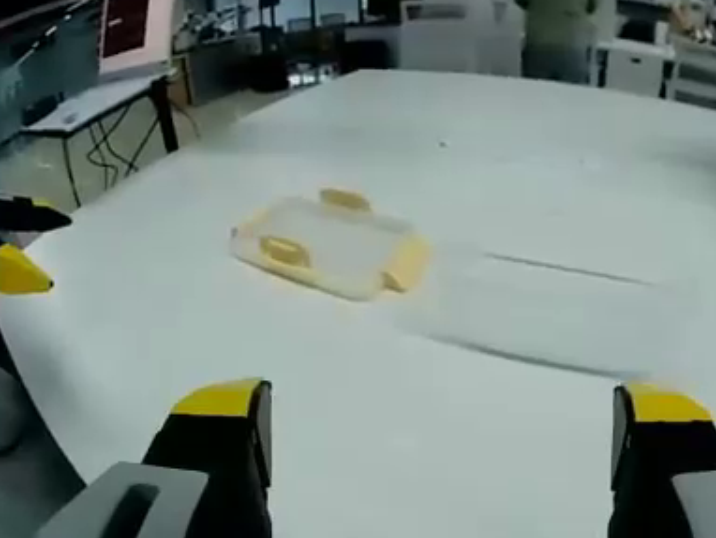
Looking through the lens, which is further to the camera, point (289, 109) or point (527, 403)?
point (289, 109)

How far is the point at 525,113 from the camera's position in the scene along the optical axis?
2.193 feet

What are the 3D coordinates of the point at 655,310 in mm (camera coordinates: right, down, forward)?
(227, 41, 246)

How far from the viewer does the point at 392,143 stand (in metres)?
0.58

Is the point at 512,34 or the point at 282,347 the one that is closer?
the point at 282,347

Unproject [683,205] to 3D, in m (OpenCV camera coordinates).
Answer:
(0.383, -0.065, 0.352)

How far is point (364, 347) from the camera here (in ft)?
0.90

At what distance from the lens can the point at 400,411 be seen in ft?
0.75

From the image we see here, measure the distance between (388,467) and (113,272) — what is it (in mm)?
357

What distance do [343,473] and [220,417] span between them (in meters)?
0.13

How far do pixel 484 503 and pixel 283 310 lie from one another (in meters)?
0.21

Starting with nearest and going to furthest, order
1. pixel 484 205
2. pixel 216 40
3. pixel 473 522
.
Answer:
1. pixel 473 522
2. pixel 484 205
3. pixel 216 40

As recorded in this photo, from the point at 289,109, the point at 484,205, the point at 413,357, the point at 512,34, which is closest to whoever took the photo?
the point at 413,357

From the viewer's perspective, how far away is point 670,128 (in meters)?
0.57

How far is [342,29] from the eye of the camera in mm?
4131

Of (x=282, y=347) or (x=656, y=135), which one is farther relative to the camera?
(x=656, y=135)

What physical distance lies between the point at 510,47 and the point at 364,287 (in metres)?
1.37

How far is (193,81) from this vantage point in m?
4.39

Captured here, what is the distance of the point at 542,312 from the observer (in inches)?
10.76

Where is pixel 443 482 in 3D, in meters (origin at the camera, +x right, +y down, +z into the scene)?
(0.040, 0.116, 0.188)

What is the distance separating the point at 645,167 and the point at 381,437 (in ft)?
1.65

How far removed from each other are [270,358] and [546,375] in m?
0.19

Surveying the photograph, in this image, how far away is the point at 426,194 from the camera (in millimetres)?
442
